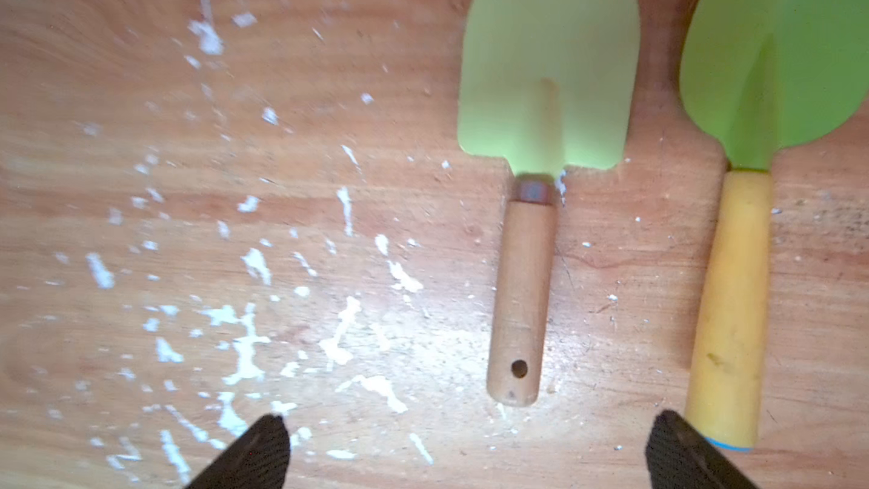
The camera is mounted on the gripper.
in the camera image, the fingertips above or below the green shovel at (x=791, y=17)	below
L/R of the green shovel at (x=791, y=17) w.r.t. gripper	right
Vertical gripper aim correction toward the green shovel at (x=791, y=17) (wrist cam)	up
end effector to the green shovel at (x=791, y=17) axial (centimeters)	11
